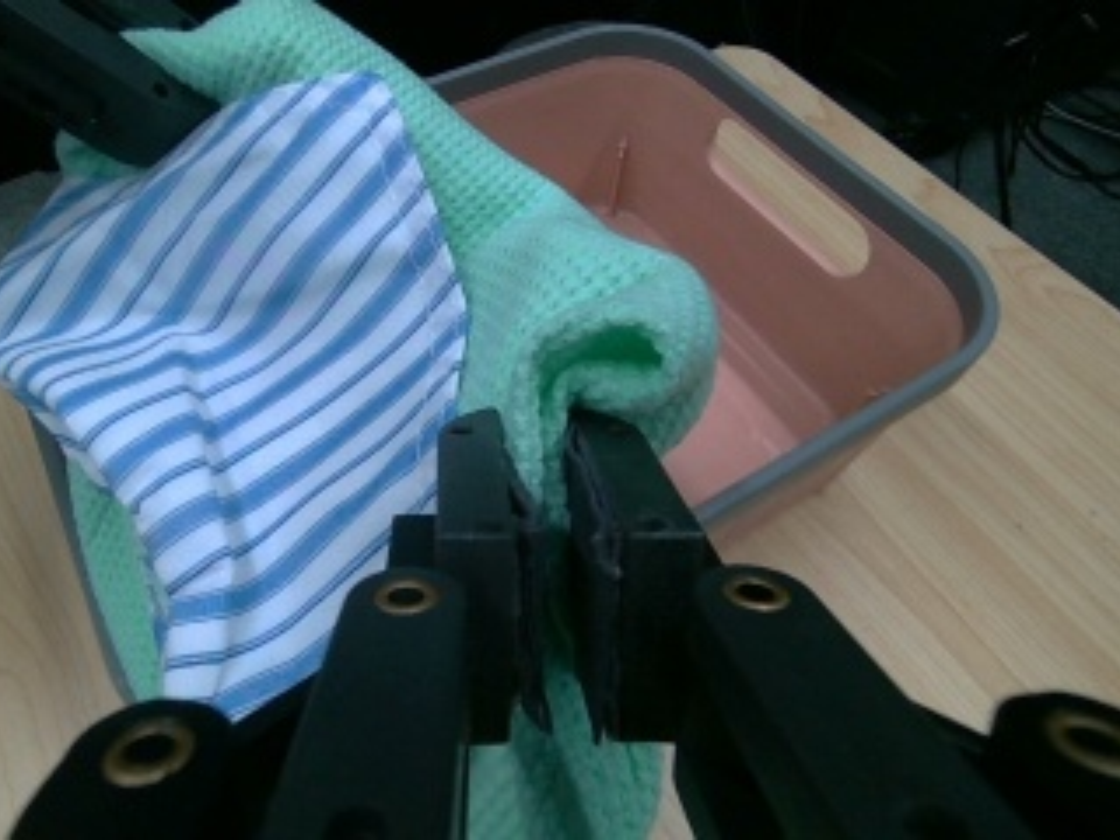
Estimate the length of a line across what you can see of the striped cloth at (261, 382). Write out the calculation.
Physical size: about 6.8 cm
Opposite edges: (101, 481), (450, 268)
Apparent size = sqrt((450 - 101)^2 + (481 - 268)^2) = 409 px
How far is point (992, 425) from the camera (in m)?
0.308
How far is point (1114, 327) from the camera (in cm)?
33.6
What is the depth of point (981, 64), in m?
1.279
